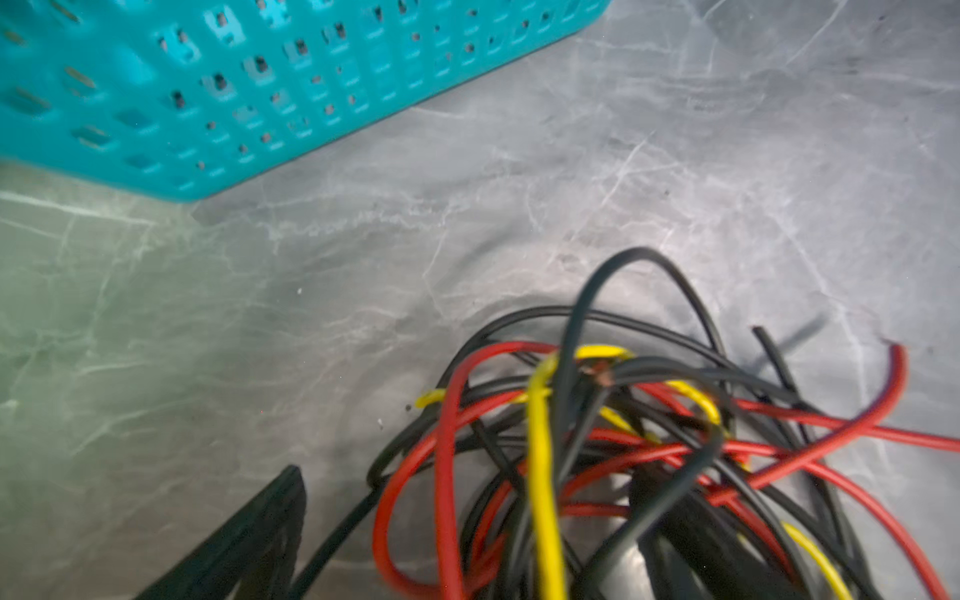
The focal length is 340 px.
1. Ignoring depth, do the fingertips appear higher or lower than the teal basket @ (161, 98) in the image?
Lower
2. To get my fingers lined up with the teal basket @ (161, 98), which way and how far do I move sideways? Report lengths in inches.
Left by 2.9 inches
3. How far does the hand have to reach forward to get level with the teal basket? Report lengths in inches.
Approx. 1.2 inches
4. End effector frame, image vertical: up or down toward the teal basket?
Up
